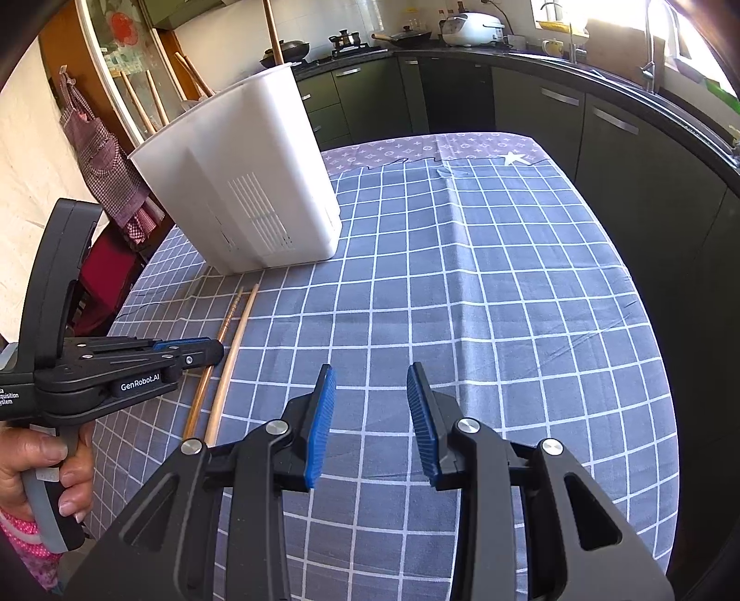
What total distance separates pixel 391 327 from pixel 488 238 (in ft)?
0.359

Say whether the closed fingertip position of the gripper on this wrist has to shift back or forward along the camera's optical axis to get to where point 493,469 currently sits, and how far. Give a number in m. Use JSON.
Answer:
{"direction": "back", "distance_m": 0.071}

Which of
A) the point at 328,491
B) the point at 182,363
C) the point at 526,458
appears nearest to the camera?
the point at 526,458

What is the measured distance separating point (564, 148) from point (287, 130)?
786mm

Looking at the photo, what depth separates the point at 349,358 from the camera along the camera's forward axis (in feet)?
0.584

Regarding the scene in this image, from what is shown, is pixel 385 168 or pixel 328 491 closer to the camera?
pixel 328 491

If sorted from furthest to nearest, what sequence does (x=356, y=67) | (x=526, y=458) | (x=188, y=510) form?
(x=356, y=67)
(x=526, y=458)
(x=188, y=510)

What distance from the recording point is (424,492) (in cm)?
12.0

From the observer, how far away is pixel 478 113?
0.868 m

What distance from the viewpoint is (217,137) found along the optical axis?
140 millimetres

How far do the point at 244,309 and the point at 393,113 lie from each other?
177.1 centimetres

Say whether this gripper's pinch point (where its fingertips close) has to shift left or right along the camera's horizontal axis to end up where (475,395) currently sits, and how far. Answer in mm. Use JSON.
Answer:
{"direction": "right", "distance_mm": 58}

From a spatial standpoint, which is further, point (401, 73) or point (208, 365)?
point (401, 73)

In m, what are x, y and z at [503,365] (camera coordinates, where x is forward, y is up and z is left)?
(0.150, -0.035, -0.079)

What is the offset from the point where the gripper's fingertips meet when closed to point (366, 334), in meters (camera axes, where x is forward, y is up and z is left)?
(0.056, 0.017, 0.002)

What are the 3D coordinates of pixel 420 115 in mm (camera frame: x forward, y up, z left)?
(1394, 1118, -308)

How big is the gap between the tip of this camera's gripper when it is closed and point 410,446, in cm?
4.5

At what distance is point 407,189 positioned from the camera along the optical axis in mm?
277

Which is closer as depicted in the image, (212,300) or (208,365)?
(208,365)

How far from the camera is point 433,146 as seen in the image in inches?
13.11

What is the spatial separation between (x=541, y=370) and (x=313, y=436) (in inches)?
5.26

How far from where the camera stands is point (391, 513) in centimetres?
11.6

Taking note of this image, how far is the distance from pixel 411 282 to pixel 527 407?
115 millimetres

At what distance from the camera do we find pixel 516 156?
282 millimetres

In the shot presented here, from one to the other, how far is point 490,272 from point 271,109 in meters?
0.182

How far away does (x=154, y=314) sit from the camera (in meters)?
0.266

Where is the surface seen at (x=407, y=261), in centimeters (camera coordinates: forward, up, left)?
(21.5, 3.3, -3.0)
